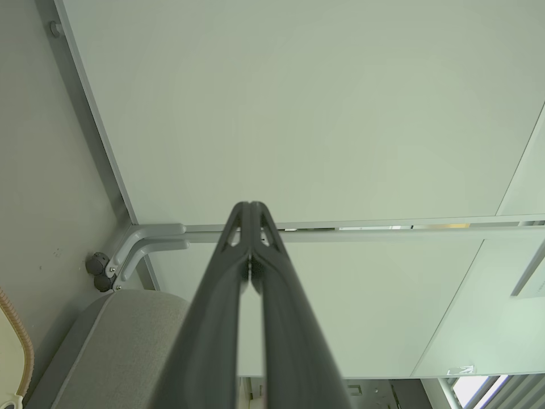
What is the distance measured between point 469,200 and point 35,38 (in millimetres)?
1222

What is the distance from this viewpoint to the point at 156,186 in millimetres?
809

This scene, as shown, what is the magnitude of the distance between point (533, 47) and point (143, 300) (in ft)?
3.52

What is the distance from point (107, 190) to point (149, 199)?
143mm

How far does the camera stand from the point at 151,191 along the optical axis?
818mm

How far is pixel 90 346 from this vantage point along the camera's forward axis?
1.816 ft

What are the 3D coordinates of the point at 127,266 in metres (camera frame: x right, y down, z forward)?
(-0.455, 0.197, 0.838)

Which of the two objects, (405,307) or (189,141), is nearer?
(189,141)

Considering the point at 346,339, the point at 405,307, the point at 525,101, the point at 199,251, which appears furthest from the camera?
the point at 346,339

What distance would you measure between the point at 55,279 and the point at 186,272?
0.47 metres

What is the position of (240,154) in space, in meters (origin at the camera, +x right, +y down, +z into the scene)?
(-0.087, -0.139, 0.762)

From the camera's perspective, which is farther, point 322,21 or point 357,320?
point 357,320

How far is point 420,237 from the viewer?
0.96 m

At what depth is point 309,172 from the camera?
0.80 m

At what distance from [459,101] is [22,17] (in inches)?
39.97

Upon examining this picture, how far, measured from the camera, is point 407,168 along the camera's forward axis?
31.79 inches

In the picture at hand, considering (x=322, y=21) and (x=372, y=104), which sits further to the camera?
(x=372, y=104)

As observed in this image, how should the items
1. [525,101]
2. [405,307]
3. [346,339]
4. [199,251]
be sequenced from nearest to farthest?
[525,101] < [199,251] < [405,307] < [346,339]

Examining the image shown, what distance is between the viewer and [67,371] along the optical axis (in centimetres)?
51.3

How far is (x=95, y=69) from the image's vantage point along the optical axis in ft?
2.01

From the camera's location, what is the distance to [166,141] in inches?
28.68

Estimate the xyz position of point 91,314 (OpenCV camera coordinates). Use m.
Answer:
(-0.429, 0.264, 0.622)

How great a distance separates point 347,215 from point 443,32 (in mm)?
514
